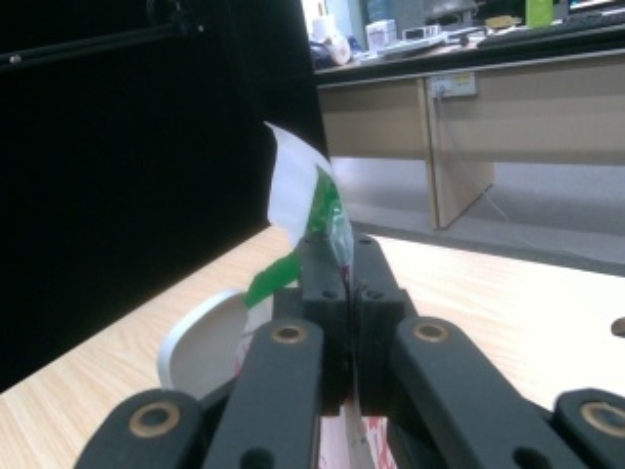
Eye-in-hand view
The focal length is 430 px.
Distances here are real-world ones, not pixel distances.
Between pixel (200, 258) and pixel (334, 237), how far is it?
The distance separating pixel (334, 237) and pixel (200, 258) is roughly 1343 mm.

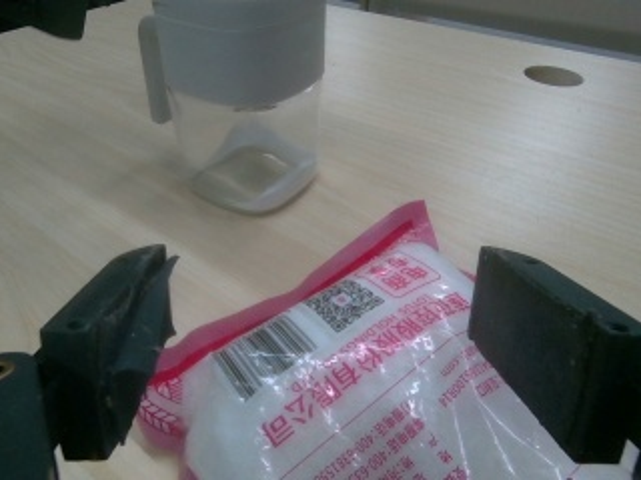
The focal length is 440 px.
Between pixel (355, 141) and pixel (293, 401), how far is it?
The distance separating pixel (293, 401) and pixel (355, 141) is roughly 228 mm.

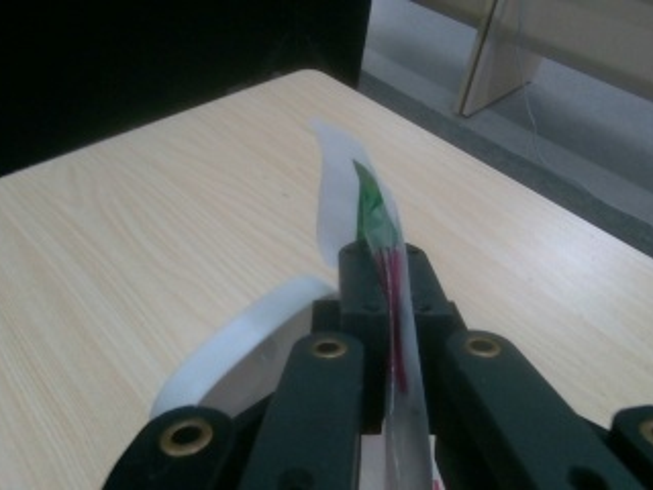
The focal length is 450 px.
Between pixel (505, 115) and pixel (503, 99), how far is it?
The distance separating pixel (503, 99) and pixel (505, 115) is roughly 131 mm.

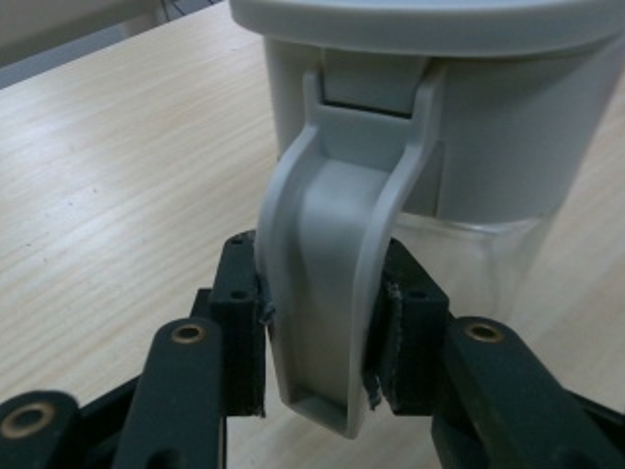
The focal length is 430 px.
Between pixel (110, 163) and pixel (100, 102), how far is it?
The distance separating pixel (100, 102) and pixel (110, 163) is roughly 94 mm.

